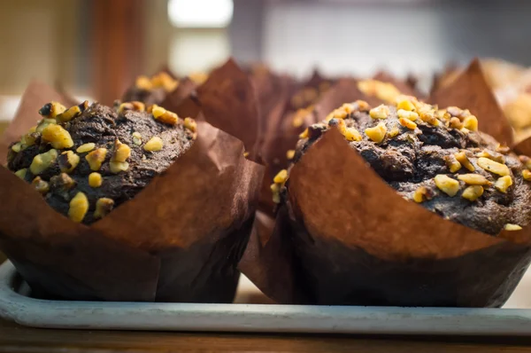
the depth at the chocolate muffin @ column 98, row 154?
[A] 10.9 inches
[B] 20.7 inches

[A] 10.9 inches

i need the depth for the golden yellow walnut bit @ column 473, row 179
[A] 1.1 inches
[B] 5.1 inches
[C] 2.4 inches
[D] 10.9 inches

[D] 10.9 inches

